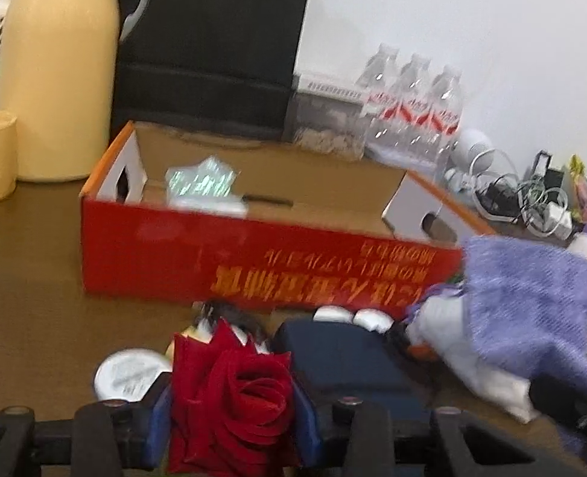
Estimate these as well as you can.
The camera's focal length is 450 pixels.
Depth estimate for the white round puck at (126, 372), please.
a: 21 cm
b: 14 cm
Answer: a
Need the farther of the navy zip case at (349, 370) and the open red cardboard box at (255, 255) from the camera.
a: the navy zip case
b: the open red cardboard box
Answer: b
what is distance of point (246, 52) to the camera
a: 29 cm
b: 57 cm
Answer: b
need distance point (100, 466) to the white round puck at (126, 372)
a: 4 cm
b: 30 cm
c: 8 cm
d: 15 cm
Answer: d
